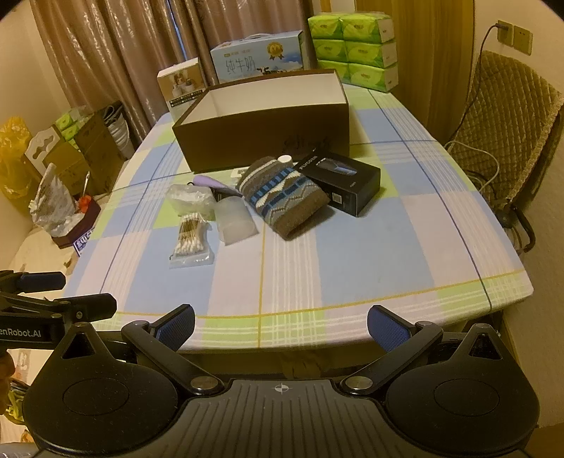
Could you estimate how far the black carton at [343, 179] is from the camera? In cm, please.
Depth: 38 cm.
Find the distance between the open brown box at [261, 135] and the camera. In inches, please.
It's about 18 in away.
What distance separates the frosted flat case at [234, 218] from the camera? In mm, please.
About 413 mm from the camera.
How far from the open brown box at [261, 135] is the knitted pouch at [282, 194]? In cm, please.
Just about 15 cm.
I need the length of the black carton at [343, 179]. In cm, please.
14 cm end to end.
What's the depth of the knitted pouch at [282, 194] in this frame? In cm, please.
It's 39 cm away.
